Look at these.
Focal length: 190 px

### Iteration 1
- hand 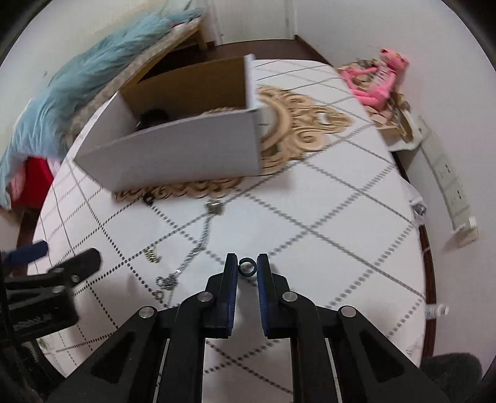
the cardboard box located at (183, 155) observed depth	5.6 inches
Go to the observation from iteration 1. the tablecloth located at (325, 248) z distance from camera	5.4 inches

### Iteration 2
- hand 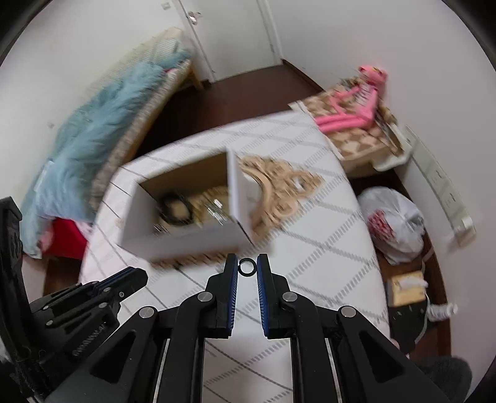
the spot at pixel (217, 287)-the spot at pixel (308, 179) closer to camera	the spot at pixel (217, 287)

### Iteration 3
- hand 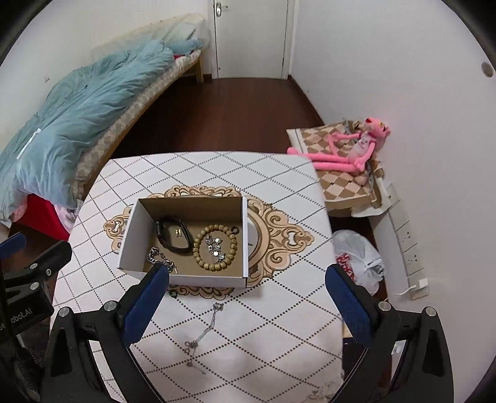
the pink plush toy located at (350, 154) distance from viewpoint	28.2 inches
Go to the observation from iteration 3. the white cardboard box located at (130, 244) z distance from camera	9.8 inches
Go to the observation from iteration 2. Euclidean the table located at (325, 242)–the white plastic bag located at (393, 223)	15.6 inches
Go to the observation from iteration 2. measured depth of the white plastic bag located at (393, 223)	17.2 inches
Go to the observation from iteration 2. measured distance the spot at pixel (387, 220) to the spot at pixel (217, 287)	22.1 inches
